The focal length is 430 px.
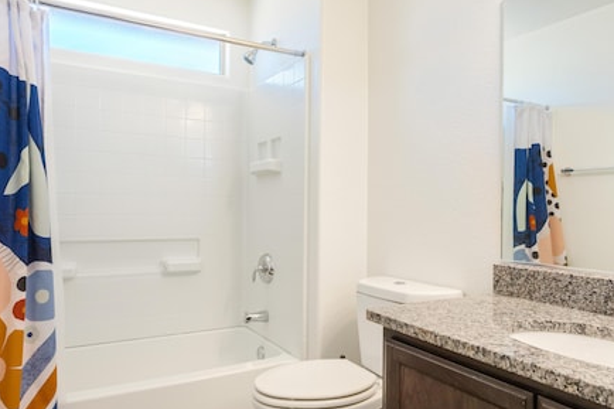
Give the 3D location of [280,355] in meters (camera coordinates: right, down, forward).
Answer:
(-0.14, 0.77, 2.28)

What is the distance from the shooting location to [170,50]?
2.70 m

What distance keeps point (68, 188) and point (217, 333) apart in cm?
124

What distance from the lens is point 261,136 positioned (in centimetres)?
268

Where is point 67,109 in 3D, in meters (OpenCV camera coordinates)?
(-1.35, -0.54, 2.39)

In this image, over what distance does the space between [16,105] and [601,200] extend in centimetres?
196

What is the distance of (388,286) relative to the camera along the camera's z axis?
69.5 inches

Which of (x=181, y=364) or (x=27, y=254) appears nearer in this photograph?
(x=27, y=254)

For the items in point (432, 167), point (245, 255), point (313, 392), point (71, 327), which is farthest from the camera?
point (245, 255)

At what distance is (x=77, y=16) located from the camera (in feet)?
7.98

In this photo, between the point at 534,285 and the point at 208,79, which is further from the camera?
the point at 208,79

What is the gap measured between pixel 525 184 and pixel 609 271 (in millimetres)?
353

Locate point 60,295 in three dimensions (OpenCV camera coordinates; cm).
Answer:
(-92, 33, 163)

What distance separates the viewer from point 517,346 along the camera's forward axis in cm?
94

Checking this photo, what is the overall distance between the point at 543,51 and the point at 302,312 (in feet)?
4.99

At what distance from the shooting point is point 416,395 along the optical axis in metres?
1.10

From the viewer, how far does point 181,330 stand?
2.70m

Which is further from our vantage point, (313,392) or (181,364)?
(181,364)

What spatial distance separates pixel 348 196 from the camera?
2.15 metres

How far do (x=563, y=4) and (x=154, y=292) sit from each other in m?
2.46

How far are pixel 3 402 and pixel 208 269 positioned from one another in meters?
1.39

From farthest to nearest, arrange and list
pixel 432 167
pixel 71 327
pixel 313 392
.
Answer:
pixel 71 327
pixel 432 167
pixel 313 392

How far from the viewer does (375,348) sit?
1.77 m
